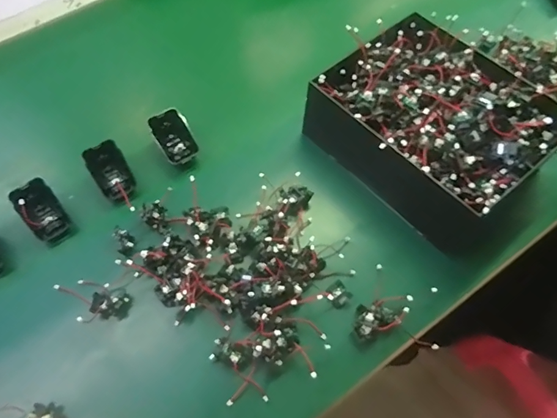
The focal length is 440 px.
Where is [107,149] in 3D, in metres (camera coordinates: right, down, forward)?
(-0.206, -0.072, 0.519)

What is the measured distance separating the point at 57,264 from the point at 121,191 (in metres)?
0.112

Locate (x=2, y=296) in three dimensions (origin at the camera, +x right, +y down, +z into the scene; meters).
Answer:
(-0.307, 0.097, 0.461)

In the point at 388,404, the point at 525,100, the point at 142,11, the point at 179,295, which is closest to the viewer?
the point at 179,295

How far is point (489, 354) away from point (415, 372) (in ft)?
0.590

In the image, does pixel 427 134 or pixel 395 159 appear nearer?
pixel 427 134

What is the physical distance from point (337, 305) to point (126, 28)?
551 mm

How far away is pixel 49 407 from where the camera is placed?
395 millimetres

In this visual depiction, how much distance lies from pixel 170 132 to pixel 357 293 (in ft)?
0.986

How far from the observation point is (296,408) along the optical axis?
0.416m

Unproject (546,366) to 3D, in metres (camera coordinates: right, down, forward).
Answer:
(0.637, 0.378, 1.094)

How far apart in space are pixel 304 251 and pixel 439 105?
0.703 ft

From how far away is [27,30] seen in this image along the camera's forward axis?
0.678 metres

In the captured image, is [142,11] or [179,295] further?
[142,11]

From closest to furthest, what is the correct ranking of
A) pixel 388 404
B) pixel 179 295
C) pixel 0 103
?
pixel 179 295 < pixel 0 103 < pixel 388 404

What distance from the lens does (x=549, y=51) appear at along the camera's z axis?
2.067ft

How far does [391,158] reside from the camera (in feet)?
2.070

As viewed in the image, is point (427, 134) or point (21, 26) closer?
point (427, 134)

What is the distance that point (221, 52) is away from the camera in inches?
30.59

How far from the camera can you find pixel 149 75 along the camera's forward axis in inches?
29.03

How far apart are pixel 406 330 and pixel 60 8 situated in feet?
2.335

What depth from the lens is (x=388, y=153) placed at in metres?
0.631

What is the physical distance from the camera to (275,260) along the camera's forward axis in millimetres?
471
